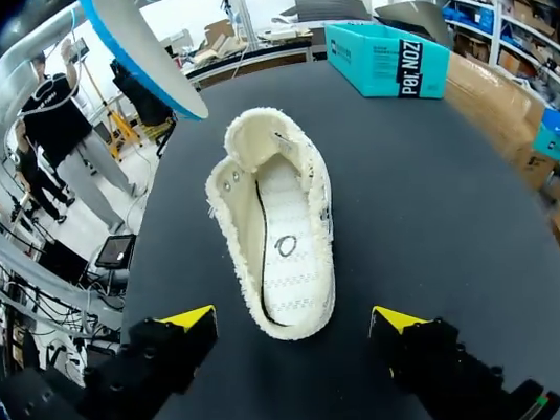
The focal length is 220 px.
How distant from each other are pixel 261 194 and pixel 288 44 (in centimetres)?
133.6

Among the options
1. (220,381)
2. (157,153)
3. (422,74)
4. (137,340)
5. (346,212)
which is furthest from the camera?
(157,153)

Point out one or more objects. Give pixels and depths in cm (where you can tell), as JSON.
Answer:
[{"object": "insole", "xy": [135, 37]}, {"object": "shoebox", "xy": [393, 57], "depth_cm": 32.6}]

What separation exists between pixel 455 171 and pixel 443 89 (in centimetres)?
29.5

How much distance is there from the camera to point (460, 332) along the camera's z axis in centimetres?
13.8

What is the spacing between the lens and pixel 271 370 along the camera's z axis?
0.539 ft

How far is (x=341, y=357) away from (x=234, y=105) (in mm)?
542

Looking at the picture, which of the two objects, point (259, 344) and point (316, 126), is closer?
point (259, 344)

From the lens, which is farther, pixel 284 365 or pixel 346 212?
pixel 346 212

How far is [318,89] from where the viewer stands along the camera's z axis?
0.47 m

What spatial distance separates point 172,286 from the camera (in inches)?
9.25

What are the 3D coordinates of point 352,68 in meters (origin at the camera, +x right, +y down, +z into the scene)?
(0.165, -0.340, 0.425)

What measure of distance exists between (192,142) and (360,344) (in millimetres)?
451

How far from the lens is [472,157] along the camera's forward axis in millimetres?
266

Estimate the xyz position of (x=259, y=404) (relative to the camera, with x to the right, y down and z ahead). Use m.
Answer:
(-0.022, 0.179, 0.144)

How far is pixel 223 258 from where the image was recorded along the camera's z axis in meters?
0.24

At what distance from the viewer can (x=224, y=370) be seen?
170 millimetres

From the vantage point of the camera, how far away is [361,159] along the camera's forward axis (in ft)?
0.98
